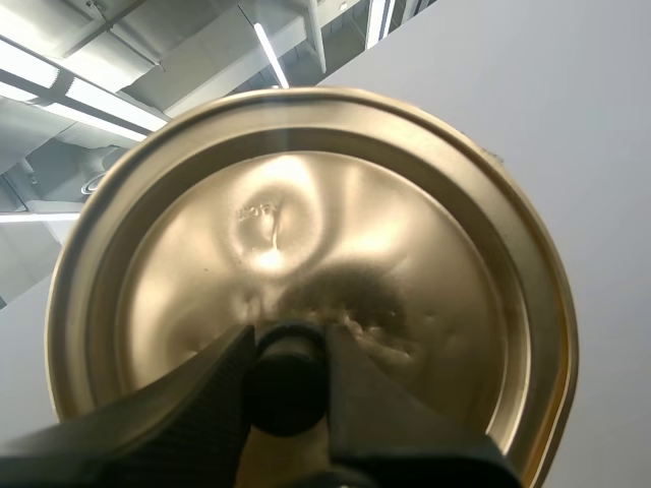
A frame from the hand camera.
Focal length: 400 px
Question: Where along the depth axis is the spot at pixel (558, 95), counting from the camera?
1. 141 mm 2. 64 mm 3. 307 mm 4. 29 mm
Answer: 3

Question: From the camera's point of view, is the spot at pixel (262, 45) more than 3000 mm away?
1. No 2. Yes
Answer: 1

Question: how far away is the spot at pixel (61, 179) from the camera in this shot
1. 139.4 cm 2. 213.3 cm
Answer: 2

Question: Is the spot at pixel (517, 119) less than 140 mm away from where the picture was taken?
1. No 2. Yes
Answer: 1

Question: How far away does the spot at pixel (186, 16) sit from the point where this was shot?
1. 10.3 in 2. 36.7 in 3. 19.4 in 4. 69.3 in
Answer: 4

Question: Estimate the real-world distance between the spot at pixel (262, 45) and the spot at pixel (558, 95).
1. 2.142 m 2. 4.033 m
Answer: 1

